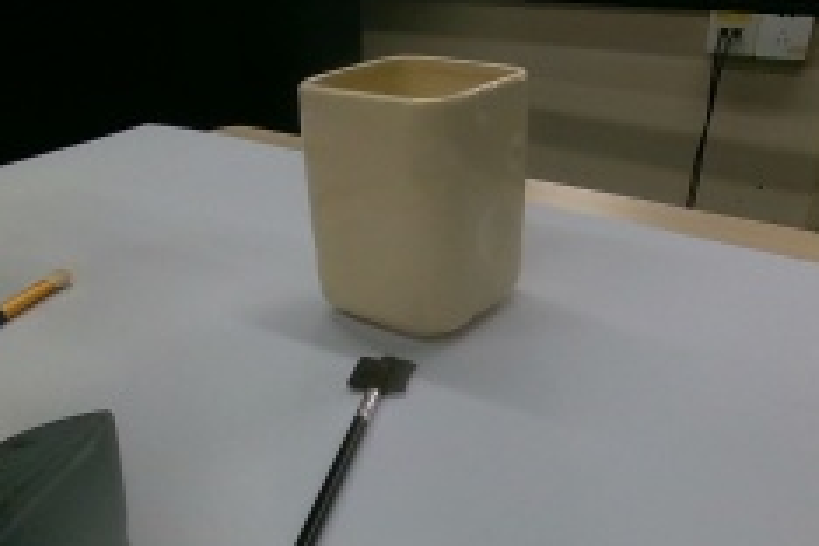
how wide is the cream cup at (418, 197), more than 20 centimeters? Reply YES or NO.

NO

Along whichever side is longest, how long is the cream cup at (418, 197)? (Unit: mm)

approximately 138 millimeters

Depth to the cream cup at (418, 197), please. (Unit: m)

approximately 0.312 meters

